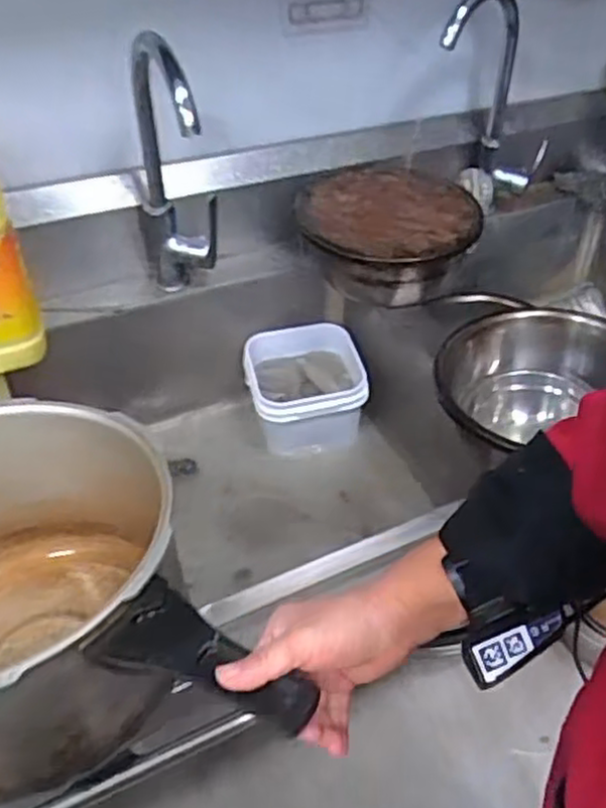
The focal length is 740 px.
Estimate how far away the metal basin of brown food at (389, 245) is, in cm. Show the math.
Edge pixels: (296, 223), (484, 223)
True size ~ 28.5 cm
Apparent size = 484 - 296 = 188 px
Depth = focal length * true size / apparent size = 740 * 28.5 / 188 = 112.2 cm
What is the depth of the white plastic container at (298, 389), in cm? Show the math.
Edge pixels: (305, 325), (305, 453)
True size ~ 20.9 cm
Apparent size = 453 - 325 = 128 px
Depth = focal length * true size / apparent size = 740 * 20.9 / 128 = 120.8 cm
